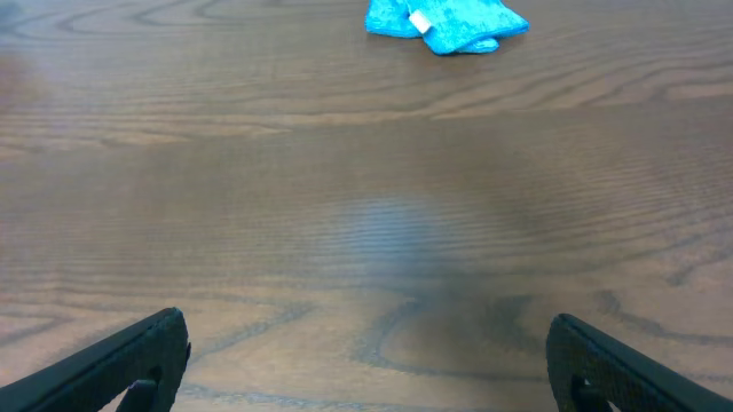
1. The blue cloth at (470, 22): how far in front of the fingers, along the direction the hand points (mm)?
362 millimeters
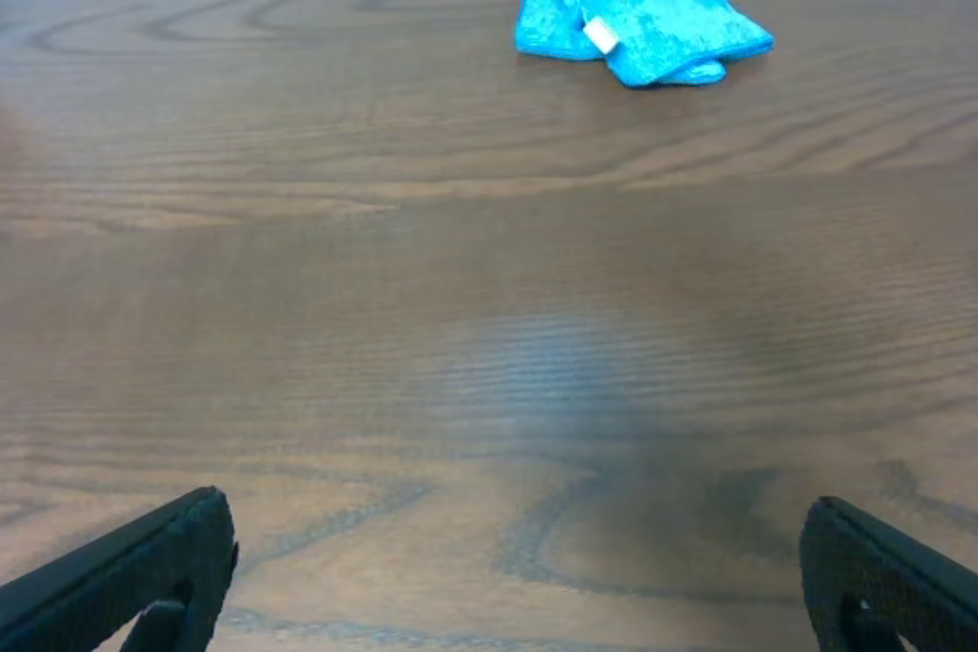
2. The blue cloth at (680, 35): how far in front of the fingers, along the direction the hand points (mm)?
362 millimeters
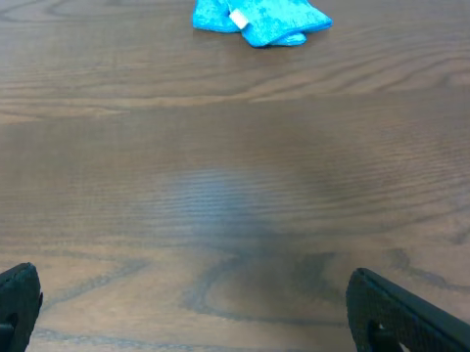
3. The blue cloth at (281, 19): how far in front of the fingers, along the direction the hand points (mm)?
362 millimeters
